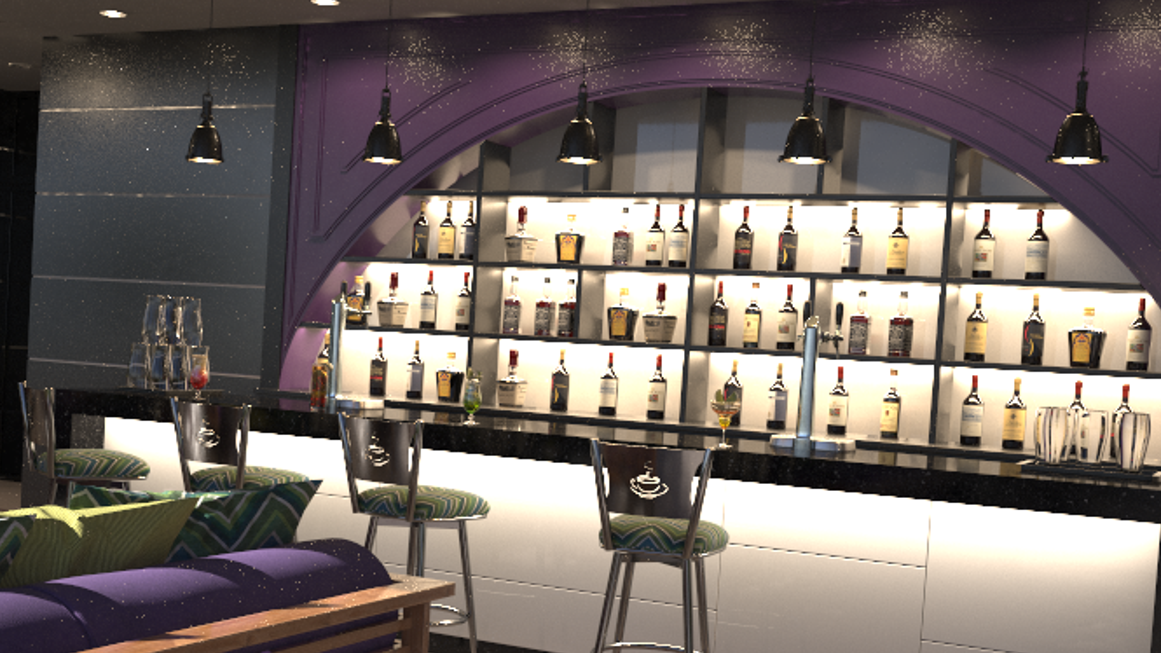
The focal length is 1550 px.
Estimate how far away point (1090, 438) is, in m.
5.013
